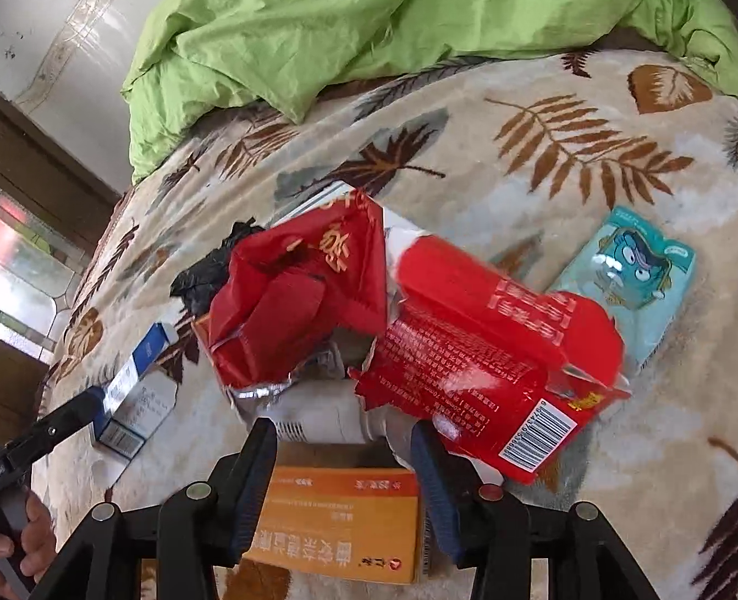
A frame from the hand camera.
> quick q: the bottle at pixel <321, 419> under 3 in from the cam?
No.
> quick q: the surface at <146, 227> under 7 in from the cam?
No.
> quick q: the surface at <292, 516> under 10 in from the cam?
Yes.
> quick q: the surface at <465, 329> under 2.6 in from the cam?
No.
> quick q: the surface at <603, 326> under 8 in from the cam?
Yes.
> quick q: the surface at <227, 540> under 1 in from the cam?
No.
